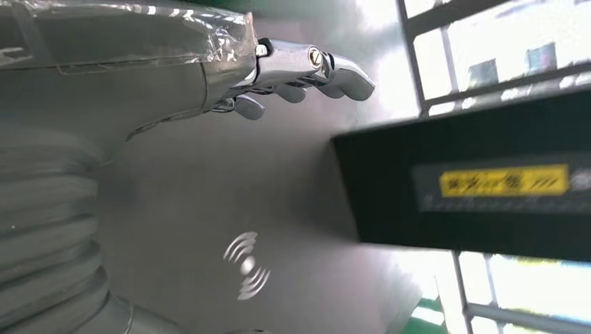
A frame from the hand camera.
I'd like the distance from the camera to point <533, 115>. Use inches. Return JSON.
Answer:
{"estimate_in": 9.0}
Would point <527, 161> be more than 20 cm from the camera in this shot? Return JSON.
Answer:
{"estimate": true}
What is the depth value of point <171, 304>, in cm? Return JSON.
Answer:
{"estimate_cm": 20.6}
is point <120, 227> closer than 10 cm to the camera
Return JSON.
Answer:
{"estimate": false}
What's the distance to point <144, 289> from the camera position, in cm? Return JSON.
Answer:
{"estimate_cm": 19.4}
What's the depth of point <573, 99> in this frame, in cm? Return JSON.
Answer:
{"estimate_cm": 21.0}
